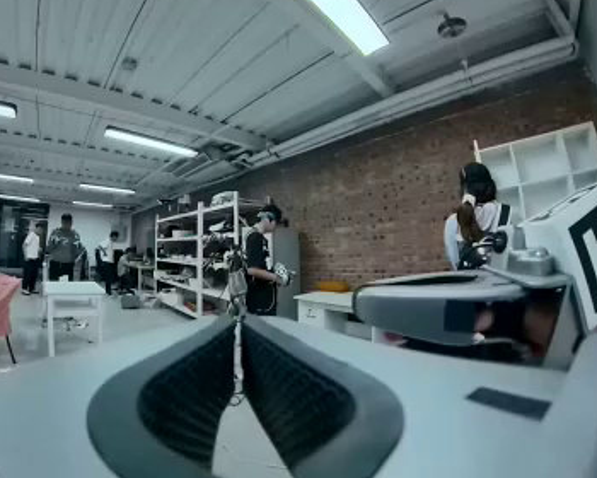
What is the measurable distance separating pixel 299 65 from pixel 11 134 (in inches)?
167.95

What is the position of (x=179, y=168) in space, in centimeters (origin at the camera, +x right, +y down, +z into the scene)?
(-207.5, -122.8, 409.6)

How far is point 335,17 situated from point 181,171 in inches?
147.28

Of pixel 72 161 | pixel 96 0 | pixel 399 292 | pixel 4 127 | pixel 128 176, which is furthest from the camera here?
pixel 128 176

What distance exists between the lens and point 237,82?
2.236 m

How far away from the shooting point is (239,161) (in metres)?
3.600

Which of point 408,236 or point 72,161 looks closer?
point 408,236

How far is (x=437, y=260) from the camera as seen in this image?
97.71 inches

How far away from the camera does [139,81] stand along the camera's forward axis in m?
1.890

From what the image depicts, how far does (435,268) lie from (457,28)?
6.625ft

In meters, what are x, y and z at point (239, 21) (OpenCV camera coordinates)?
(-0.366, -1.608, 1.465)

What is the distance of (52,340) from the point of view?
177.1cm

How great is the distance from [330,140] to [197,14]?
6.718 ft

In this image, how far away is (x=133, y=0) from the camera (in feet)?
3.408

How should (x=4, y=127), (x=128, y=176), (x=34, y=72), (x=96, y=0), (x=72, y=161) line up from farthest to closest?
(x=128, y=176), (x=72, y=161), (x=4, y=127), (x=34, y=72), (x=96, y=0)

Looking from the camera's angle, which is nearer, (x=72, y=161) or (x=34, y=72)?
(x=34, y=72)

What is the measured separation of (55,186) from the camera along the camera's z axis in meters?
3.968

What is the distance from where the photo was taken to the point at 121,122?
2.592 m

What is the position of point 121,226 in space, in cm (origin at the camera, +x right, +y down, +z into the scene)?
(-427.9, -18.5, 538.5)

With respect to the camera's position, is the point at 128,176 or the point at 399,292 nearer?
the point at 399,292

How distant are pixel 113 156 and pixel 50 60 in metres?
2.447

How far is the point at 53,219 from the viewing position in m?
4.136

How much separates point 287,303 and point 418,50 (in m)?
3.004
